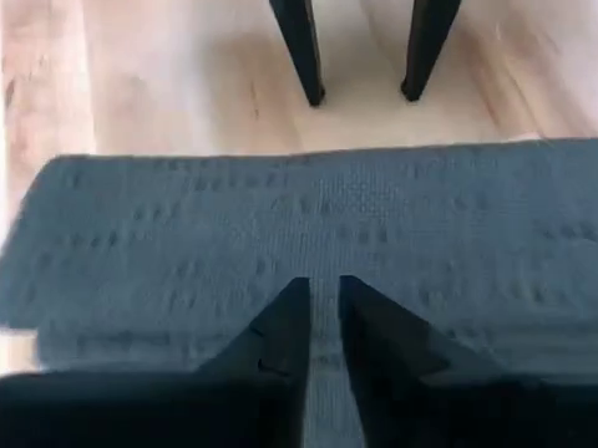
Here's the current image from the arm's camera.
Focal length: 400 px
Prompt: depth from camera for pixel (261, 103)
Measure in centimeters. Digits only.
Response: 17.0

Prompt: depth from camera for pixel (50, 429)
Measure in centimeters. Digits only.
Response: 3.4

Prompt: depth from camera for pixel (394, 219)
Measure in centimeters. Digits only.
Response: 13.6

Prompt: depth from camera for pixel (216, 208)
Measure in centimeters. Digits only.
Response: 14.6

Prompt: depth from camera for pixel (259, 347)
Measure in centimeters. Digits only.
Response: 6.5

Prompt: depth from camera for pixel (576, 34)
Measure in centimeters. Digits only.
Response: 16.2

